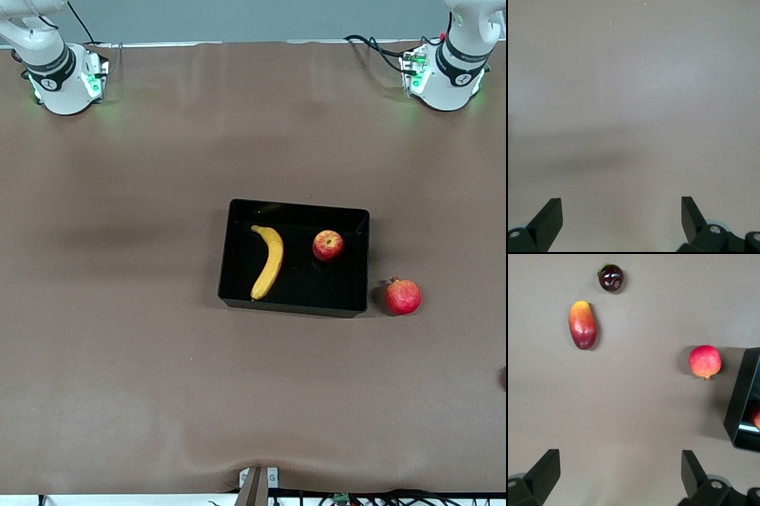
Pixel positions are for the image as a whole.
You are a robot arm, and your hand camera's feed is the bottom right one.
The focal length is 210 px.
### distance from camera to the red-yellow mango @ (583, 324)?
20.0 in

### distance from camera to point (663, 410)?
23.0 in

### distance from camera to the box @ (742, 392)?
19.1 in

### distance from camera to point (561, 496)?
26.7 in

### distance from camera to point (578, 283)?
21.5 in

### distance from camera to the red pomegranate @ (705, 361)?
18.9 in

